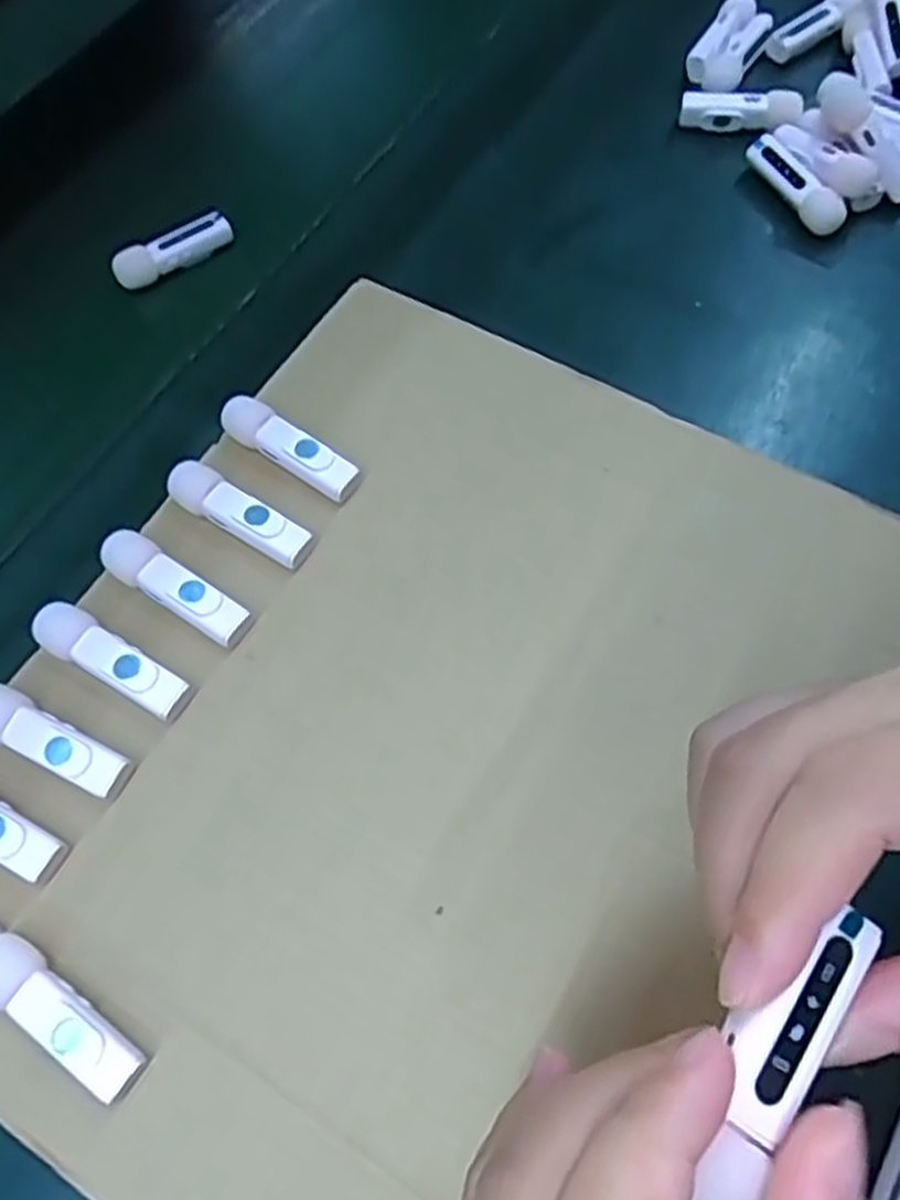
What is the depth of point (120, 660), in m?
0.316
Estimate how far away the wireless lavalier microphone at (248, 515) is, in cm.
34.8
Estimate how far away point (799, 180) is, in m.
0.435
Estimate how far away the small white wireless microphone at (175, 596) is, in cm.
33.5
